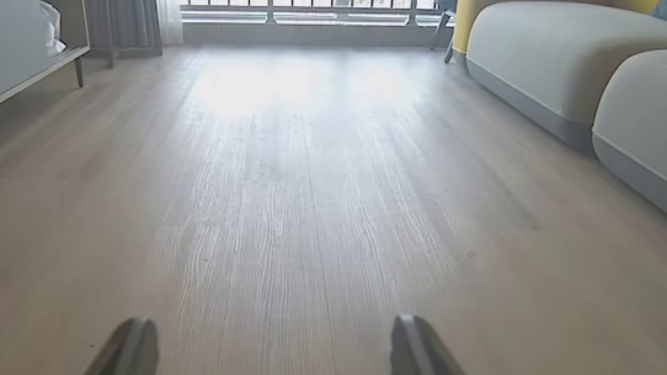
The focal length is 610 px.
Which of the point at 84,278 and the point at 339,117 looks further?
the point at 339,117

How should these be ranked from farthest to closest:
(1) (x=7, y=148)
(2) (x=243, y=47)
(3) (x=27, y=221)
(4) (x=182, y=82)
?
(2) (x=243, y=47), (4) (x=182, y=82), (1) (x=7, y=148), (3) (x=27, y=221)

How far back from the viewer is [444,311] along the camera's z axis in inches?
41.87

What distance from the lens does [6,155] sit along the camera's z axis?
1740mm

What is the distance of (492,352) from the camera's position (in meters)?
0.97

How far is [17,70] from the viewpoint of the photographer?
179.9 cm

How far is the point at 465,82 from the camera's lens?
2794mm

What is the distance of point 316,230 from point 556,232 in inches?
21.23

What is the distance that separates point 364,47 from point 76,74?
161.4 cm

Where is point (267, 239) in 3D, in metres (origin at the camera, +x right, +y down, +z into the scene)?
(-0.145, 0.113, 1.306)

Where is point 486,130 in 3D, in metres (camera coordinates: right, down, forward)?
(0.510, -0.185, 2.114)

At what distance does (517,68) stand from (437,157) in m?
0.66

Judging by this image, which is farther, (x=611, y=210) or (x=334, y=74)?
(x=334, y=74)

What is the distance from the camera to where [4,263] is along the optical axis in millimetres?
1154

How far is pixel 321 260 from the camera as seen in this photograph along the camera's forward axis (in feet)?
4.04

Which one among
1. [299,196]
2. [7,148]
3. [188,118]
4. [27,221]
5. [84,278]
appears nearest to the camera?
[84,278]

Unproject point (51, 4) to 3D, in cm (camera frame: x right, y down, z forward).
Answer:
(-108.3, -70.1, 232.7)

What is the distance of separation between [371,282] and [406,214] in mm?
333

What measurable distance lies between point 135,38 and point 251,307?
8.302 feet

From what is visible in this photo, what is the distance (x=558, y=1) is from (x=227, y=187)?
1.65m

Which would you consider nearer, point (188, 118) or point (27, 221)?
point (27, 221)

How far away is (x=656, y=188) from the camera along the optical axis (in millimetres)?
1466

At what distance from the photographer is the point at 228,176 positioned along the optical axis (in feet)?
5.38
